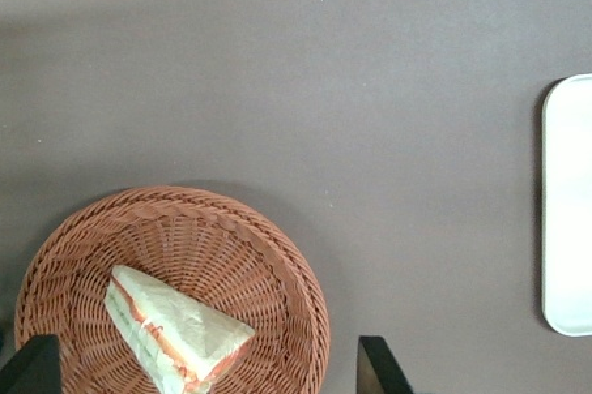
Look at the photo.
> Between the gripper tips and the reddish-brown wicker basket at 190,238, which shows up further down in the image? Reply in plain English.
The gripper tips are further down in the image.
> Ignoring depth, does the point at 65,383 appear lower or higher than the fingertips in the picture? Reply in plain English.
The point at 65,383 is lower in the picture.
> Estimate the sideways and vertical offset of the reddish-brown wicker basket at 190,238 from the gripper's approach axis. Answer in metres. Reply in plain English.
The sideways and vertical offset from the gripper's axis to the reddish-brown wicker basket at 190,238 is 0.045 m left and 0.058 m down.
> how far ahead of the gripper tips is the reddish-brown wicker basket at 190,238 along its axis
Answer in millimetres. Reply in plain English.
Along where the gripper points, the separation between its tips and the reddish-brown wicker basket at 190,238 is 326 mm.
